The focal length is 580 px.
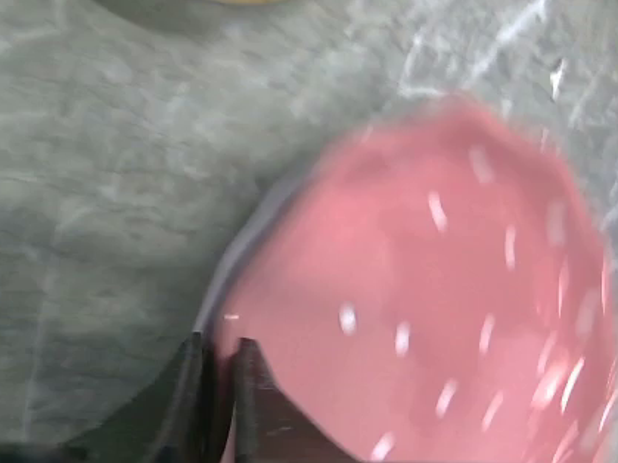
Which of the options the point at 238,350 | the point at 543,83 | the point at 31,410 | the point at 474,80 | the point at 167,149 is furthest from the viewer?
the point at 543,83

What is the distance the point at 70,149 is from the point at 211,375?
0.292 feet

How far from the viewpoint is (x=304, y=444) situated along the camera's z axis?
7.9 centimetres

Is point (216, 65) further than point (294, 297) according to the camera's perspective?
Yes

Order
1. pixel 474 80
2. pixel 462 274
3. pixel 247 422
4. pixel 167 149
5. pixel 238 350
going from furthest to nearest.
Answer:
pixel 474 80 → pixel 462 274 → pixel 167 149 → pixel 238 350 → pixel 247 422

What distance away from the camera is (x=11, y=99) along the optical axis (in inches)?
5.96

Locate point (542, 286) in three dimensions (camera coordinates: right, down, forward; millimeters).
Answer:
(92, 22, 238)

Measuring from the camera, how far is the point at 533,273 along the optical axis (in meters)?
0.234

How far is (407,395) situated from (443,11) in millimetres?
166

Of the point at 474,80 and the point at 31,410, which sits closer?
the point at 31,410

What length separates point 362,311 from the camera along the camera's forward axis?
17.8 centimetres

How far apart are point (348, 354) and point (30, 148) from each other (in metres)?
0.110

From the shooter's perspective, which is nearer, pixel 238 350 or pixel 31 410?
pixel 238 350

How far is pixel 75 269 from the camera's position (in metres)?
0.165

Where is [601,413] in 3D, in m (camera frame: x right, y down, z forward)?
(0.121, 0.076, 0.248)

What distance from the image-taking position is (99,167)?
0.168m

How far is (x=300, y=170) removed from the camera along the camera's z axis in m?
0.218

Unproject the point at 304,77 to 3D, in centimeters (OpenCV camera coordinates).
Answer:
(-0.2, -5.6, 21.6)

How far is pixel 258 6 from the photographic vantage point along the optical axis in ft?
0.659

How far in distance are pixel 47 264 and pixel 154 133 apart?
0.052 metres

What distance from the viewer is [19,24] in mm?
152

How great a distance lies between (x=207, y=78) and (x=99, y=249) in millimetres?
66

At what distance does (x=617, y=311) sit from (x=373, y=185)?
0.300m
